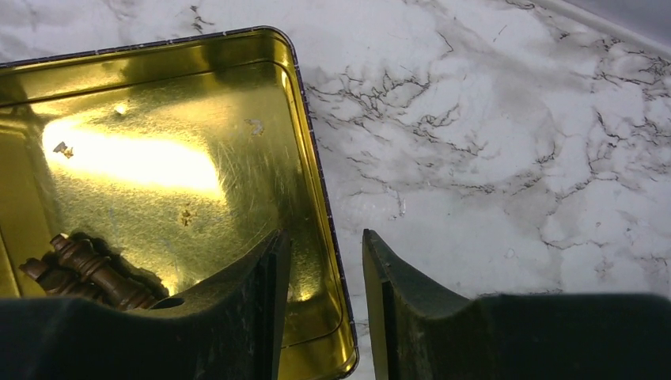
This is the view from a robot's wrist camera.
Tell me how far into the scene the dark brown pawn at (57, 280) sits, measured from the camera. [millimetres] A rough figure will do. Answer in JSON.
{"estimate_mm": 175}
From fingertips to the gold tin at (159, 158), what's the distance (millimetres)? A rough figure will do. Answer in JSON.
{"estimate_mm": 111}
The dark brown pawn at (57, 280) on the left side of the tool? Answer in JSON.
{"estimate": true}
